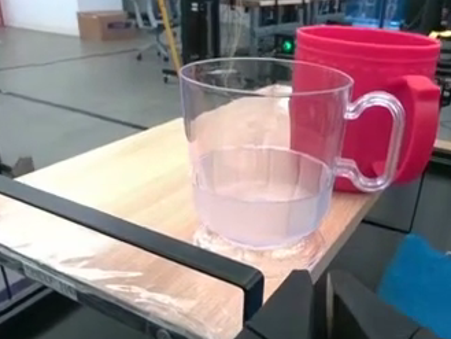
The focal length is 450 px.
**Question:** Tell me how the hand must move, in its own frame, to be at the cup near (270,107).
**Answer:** 0.5 inches left / 1.5 inches up / 2.7 inches forward

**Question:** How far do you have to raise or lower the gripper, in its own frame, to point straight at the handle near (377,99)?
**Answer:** 1.5 inches up

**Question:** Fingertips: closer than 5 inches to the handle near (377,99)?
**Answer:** yep

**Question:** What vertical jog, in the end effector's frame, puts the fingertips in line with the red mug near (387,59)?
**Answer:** 2.1 inches up

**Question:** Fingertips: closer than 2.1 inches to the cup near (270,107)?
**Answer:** nope

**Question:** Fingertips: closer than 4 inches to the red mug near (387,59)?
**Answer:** nope

